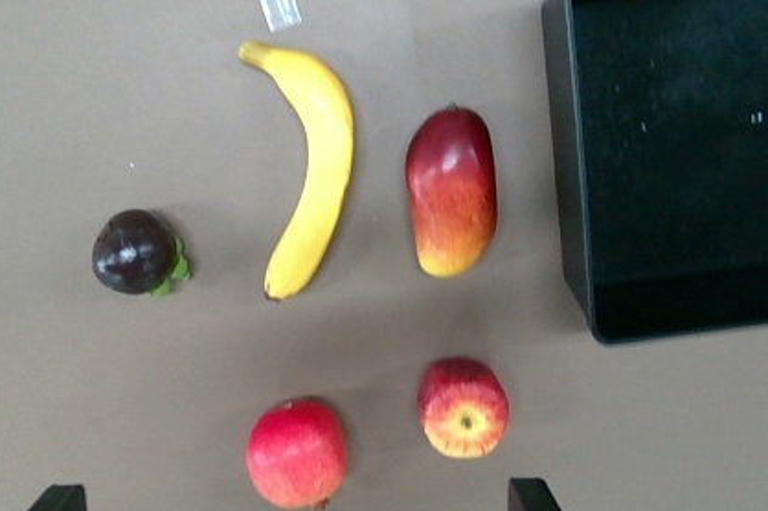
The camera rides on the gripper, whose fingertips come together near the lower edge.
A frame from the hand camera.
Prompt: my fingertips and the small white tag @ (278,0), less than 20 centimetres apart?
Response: no

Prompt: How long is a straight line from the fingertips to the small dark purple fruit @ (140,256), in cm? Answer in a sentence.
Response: The distance from the fingertips to the small dark purple fruit @ (140,256) is 37.1 centimetres.

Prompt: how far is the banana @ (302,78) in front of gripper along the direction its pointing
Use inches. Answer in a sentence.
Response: The gripper's remaining advance to be level with the banana @ (302,78) is 13.8 inches.

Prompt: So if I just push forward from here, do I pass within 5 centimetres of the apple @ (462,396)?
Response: no

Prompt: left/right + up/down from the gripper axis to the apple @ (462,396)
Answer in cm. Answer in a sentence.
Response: The sideways and vertical offset from the gripper's axis to the apple @ (462,396) is 9.1 centimetres right and 8.7 centimetres down.

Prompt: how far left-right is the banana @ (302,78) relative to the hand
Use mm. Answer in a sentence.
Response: The left/right gap between the gripper fingers and the banana @ (302,78) measures 22 millimetres left.

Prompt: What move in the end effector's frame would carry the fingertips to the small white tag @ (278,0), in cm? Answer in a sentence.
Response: Measured from the fingertips in the tool frame, the small white tag @ (278,0) lies 4.1 centimetres left, 19.6 centimetres up and 37.0 centimetres forward.

